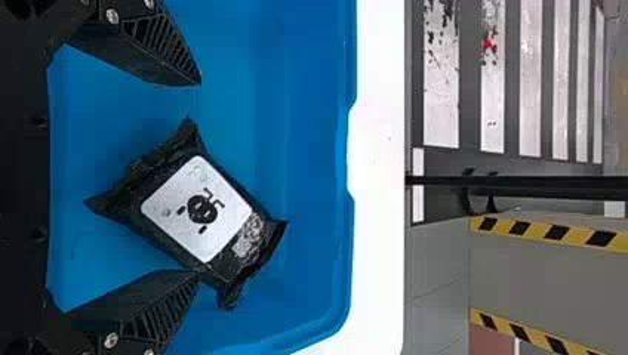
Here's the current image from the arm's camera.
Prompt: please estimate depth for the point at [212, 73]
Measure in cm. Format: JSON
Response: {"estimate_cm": 28}

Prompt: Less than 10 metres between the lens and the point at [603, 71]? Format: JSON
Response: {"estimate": true}

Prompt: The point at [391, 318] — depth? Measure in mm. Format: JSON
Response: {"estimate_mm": 438}

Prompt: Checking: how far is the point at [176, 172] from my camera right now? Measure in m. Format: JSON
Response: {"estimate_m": 0.22}

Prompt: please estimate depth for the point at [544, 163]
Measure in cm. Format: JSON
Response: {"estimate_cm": 319}

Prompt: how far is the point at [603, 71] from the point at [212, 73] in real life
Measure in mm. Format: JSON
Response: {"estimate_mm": 6547}

